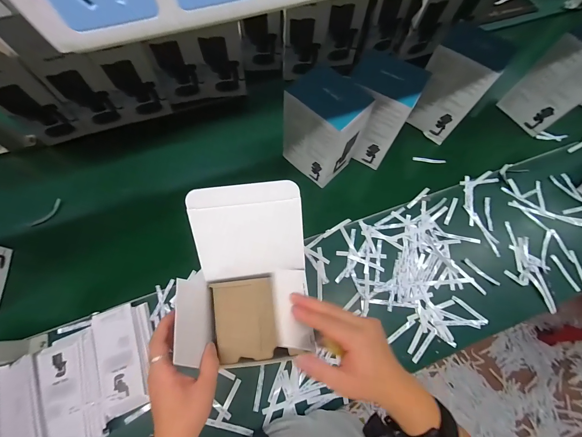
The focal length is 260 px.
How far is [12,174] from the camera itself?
2.487 ft

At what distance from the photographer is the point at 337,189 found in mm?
811

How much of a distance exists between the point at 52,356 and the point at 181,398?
40.9 centimetres

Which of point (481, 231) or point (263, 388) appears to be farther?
point (481, 231)

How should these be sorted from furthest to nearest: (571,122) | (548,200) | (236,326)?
(571,122) > (548,200) > (236,326)

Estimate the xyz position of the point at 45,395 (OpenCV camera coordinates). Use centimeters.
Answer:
(-45.7, 32.9, 49.0)

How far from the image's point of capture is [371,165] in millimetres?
728

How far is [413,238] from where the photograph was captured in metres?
0.653

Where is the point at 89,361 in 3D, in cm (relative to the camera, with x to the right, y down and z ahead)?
(-39.1, 27.8, 51.2)

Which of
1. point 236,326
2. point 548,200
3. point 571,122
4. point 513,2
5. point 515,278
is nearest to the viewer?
point 236,326

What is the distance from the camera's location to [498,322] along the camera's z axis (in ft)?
1.933

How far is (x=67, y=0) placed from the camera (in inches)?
3.69

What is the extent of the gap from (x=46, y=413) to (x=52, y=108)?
0.656m

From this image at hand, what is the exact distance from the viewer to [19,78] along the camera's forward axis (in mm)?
566

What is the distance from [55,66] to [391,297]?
89.6 centimetres

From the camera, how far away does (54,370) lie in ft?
1.659

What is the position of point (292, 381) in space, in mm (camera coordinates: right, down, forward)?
(4, 334, 540)

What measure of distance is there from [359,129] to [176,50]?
49.6 centimetres

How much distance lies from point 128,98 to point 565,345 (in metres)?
1.972

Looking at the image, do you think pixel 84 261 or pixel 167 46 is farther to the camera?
pixel 84 261

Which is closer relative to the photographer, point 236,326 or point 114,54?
point 236,326

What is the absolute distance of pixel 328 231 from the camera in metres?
0.656

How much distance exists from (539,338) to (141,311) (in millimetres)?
1648
